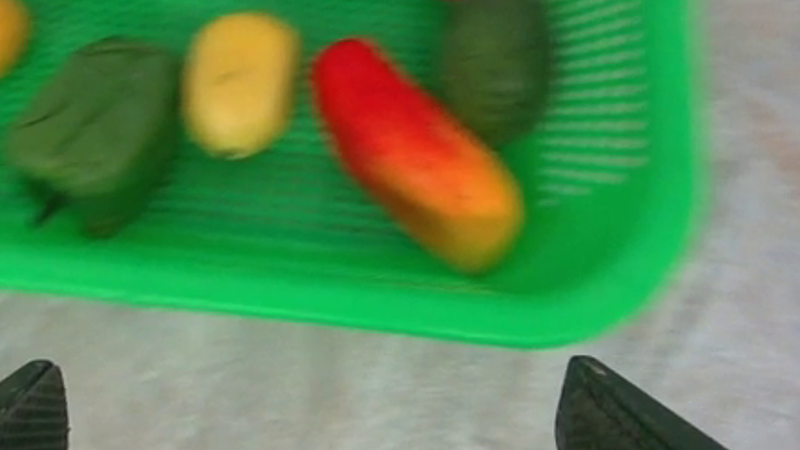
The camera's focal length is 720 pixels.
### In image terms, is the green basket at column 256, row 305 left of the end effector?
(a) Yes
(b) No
a

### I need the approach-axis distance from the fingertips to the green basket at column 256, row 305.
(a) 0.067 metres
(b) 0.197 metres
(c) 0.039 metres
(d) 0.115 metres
d

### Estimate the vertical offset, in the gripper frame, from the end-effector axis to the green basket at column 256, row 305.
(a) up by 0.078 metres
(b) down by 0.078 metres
b

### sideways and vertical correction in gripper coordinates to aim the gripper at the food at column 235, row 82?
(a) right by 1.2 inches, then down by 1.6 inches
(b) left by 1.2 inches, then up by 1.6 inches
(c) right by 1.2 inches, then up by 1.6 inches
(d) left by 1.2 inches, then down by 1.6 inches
d

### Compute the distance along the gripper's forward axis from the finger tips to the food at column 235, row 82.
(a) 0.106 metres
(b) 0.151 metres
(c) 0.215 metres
c

